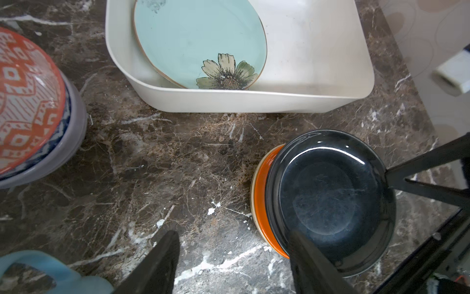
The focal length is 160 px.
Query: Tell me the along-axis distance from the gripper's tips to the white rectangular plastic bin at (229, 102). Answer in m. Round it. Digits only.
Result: 0.14
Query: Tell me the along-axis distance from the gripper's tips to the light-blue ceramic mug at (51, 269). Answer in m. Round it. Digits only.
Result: 0.02
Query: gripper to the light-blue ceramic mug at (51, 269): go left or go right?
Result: left
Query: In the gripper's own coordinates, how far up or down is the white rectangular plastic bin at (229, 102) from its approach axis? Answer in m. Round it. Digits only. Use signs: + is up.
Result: 0.04
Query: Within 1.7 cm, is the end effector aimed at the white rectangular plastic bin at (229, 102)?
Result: no
